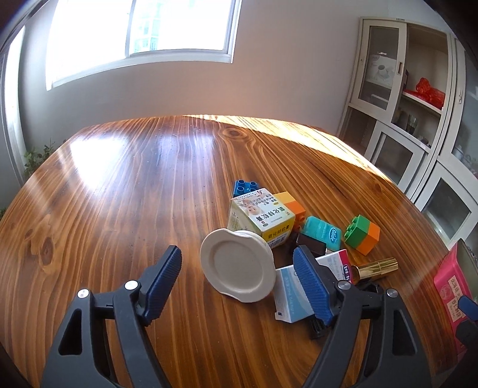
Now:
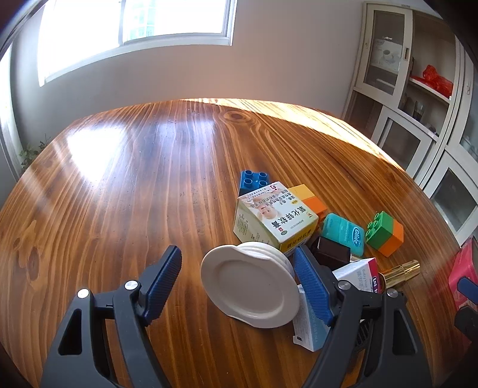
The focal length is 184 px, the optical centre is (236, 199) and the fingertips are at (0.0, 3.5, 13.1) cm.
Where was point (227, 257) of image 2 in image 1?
[221, 239]
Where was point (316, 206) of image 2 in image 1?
[295, 209]
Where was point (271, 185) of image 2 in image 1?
[258, 191]
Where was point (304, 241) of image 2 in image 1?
[285, 235]
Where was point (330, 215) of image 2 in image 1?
[310, 217]
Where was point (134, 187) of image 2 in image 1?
[144, 191]
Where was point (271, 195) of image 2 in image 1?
[257, 198]
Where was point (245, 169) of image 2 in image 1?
[239, 179]
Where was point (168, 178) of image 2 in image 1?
[173, 184]
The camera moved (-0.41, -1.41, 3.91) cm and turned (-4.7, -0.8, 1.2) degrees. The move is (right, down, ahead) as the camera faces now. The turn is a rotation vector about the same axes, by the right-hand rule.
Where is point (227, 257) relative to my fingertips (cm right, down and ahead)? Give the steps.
In image 1: (221, 239)
Lens distortion: small
Corrected for the turn = (221, 239) rotated by (4.7, 0.8, -1.2) degrees = (224, 224)
Parallax in y = 224 - 257 = -33 px
Pixels from centre = 224 - 199 = 25 px
Depth = (focal length * move down - pixels from centre * move ahead) / parallax = (184 * (-1.41) - 25 * 3.91) / (-33) = (-259.44 - 97.75) / (-33) = -357.19 / (-33) = 10.8 cm
Right of the camera ~ -0.6 cm
Down from the camera ~ 3.6 cm
Offset = (right, down, depth) - fingertips = (-0.6, 3.6, 10.8) - (0.0, 3.5, 13.1) = (-0.6, 0.1, -2.3) cm
Between the fingers? yes
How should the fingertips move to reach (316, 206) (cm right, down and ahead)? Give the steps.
In image 1: (295, 209)
Lens distortion: too large to triangulate
Estimated depth ~ 15.9 cm
Right of the camera ~ 7.4 cm
Down from the camera ~ 0.7 cm
Offset = (right, down, depth) - fingertips = (7.4, 0.7, 15.9) - (0.0, 3.5, 13.1) = (7.4, -2.8, 2.8) cm
Between the fingers? no
